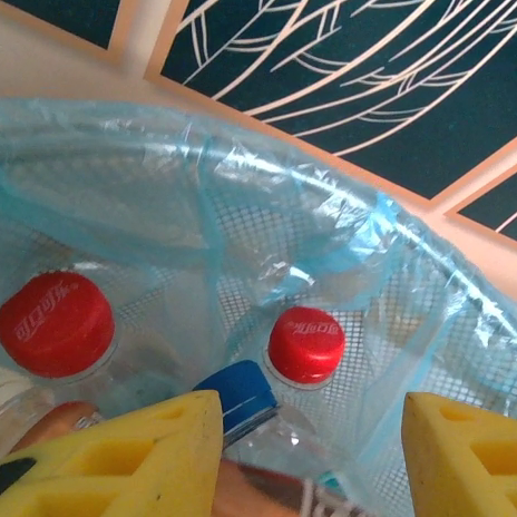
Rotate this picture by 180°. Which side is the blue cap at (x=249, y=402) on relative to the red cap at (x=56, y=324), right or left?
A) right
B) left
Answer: B
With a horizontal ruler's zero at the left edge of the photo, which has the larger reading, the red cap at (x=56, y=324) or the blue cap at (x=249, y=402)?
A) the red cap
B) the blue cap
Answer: B
